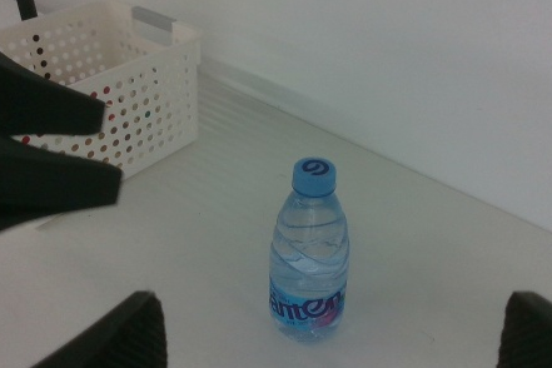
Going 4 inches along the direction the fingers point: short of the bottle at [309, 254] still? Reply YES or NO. YES
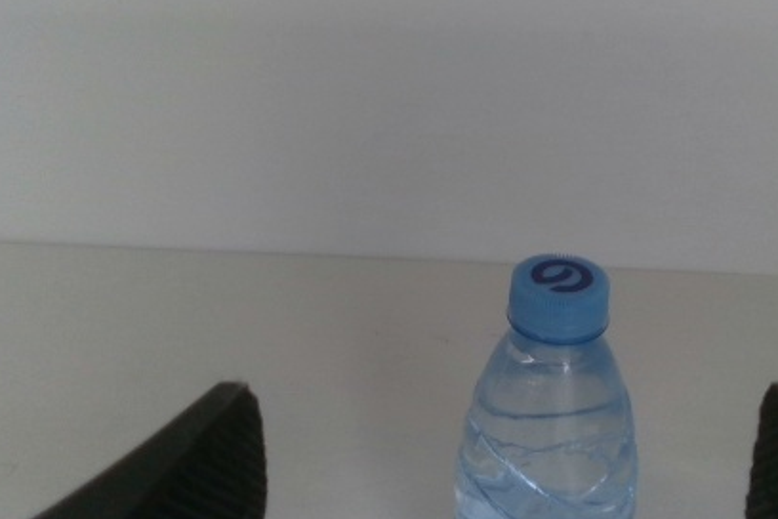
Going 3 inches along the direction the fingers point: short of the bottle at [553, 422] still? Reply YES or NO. YES
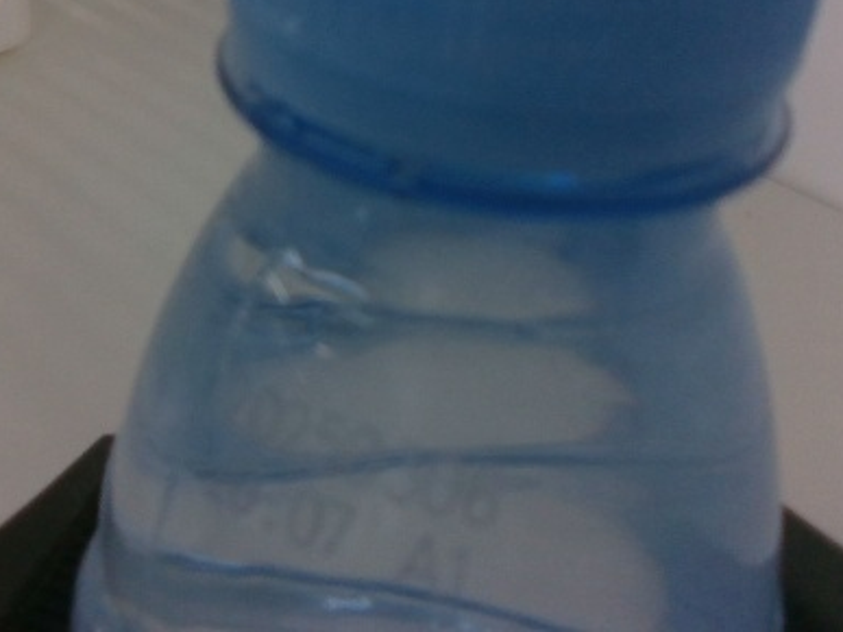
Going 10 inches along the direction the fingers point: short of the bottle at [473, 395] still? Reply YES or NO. NO
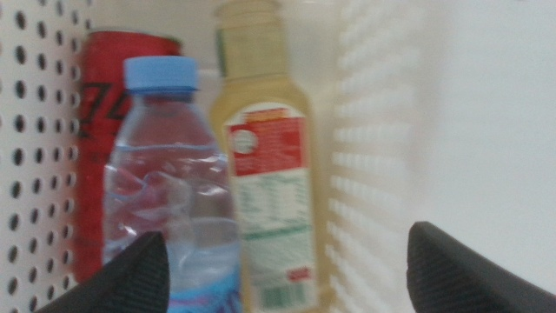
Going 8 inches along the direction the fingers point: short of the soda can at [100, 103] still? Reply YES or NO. NO
